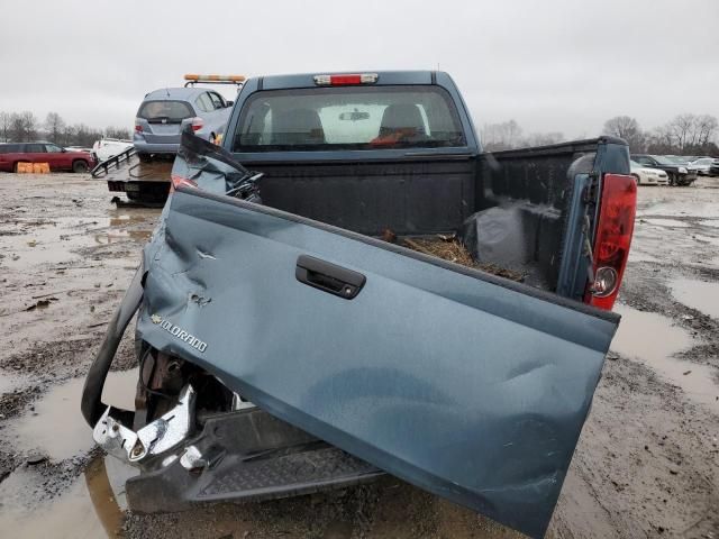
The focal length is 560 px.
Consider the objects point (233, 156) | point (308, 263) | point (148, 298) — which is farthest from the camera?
point (233, 156)

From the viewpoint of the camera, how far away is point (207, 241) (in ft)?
6.72

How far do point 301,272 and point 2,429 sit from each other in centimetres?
262

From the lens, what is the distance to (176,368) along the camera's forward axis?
2232 mm

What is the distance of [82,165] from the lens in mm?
31812

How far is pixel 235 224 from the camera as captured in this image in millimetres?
1989

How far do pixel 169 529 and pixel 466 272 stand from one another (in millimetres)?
1827

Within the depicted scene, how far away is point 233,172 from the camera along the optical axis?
3.16m

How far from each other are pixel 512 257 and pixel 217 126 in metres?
10.7

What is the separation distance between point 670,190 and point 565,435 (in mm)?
28279

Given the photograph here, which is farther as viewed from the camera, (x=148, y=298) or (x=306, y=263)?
(x=148, y=298)

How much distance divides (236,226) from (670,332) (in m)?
4.82

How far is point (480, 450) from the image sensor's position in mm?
1643

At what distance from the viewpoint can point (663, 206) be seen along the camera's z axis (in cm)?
1788

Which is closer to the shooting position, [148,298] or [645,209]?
[148,298]

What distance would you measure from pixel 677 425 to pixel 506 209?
1807 mm

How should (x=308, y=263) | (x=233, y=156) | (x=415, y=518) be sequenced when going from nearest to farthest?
(x=308, y=263) < (x=415, y=518) < (x=233, y=156)

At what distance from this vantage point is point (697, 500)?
2.84m

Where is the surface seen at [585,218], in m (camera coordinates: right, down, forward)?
(0.85, -0.19, 2.11)

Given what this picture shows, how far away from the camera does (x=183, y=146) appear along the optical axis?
9.58 feet

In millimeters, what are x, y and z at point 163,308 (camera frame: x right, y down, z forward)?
(-735, 145, 2109)

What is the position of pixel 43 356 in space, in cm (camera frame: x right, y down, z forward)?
(-247, 68, 439)
